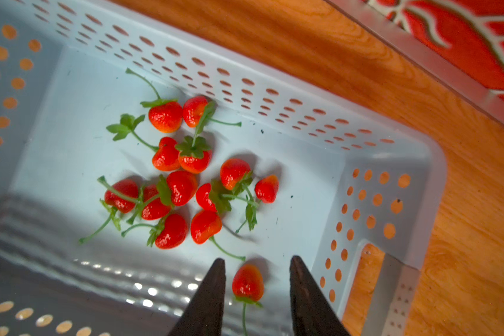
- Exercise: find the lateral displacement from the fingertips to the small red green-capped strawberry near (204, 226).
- Best guess: 47 millimeters to the left.
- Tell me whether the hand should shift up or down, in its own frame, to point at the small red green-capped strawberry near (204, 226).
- Go down.
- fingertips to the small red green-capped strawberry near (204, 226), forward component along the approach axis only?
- The small red green-capped strawberry near (204, 226): 61 millimeters.
